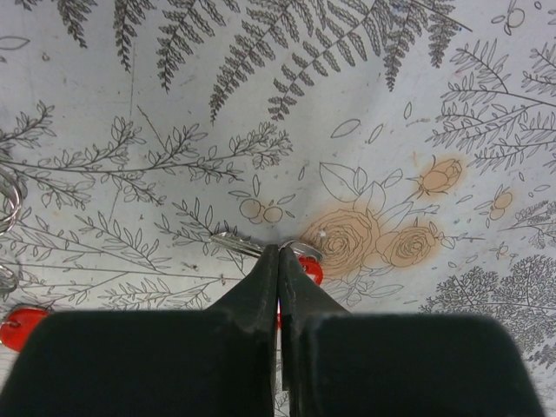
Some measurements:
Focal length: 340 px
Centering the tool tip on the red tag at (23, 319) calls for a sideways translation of 4.2 inches left.
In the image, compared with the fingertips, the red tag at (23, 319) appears lower.
